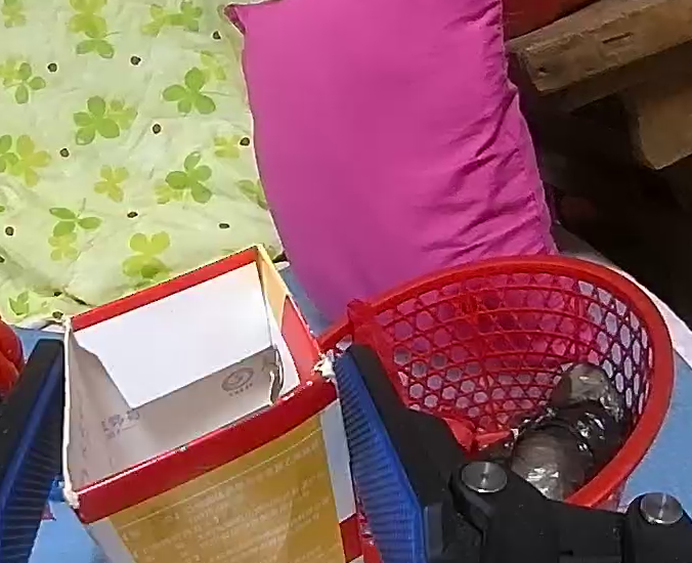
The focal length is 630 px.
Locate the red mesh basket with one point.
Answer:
(506, 336)

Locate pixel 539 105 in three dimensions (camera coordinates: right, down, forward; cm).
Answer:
(15.6, -12.9, 46.4)

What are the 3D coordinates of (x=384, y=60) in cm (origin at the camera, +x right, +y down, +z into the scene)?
(3.2, -15.7, 43.9)

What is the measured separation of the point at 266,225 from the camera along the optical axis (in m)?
1.095

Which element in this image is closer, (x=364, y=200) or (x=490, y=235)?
(x=490, y=235)

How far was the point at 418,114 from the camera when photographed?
0.434 meters

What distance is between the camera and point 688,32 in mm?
436

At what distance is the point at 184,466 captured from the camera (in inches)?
3.79

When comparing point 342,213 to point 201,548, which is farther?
point 342,213

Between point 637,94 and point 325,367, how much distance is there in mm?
494

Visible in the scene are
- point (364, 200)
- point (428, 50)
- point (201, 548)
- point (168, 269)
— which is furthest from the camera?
point (168, 269)

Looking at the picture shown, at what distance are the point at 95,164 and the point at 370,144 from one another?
0.849 m

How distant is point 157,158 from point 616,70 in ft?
2.935

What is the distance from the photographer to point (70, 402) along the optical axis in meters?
0.099

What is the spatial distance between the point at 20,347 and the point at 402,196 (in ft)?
1.014

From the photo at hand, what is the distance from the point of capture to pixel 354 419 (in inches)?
4.30

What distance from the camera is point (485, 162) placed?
428 millimetres

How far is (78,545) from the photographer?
1.684ft
